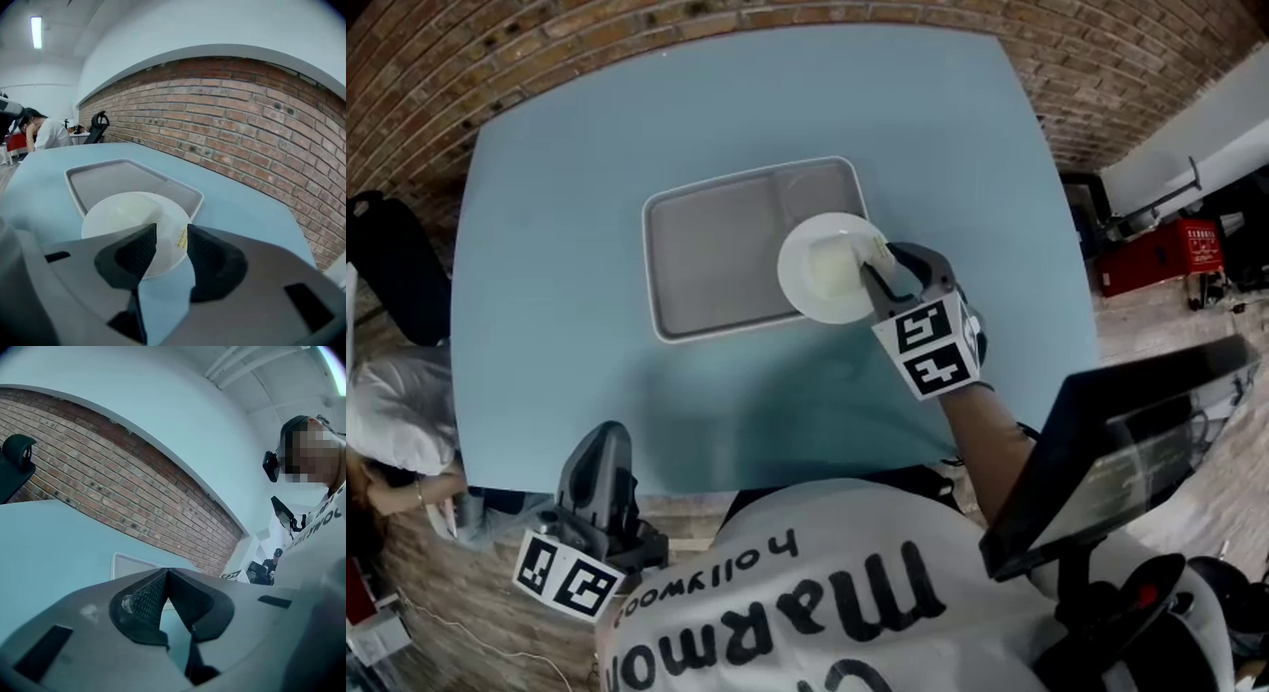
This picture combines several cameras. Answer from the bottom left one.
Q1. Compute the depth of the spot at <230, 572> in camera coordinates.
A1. 137.7 cm.

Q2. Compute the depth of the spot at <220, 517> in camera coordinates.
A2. 116.8 cm.

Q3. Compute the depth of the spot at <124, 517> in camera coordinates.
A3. 69.4 cm.

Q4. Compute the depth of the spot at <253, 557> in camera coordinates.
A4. 149.2 cm.

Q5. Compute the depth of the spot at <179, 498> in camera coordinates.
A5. 87.1 cm.

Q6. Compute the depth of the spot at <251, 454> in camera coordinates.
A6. 109.2 cm.

